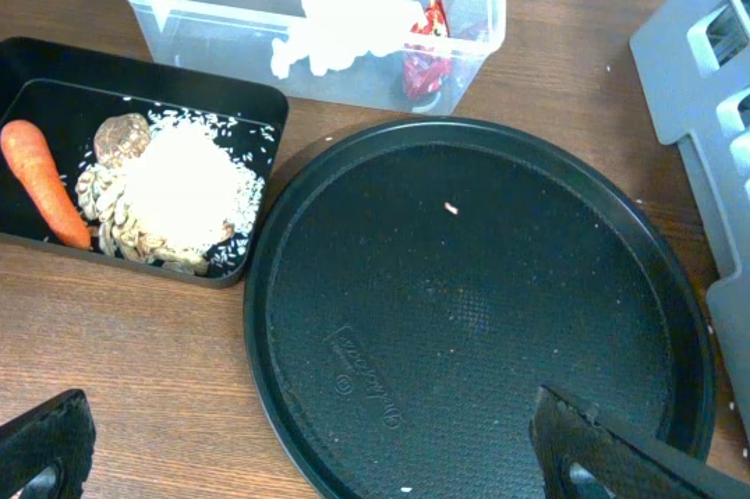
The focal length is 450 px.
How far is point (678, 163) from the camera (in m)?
0.452
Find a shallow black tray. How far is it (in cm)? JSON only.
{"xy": [428, 307], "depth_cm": 36.4}
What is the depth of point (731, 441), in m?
0.344
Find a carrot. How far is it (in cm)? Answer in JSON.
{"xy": [23, 144], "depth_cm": 35.4}
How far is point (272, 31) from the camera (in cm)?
36.4
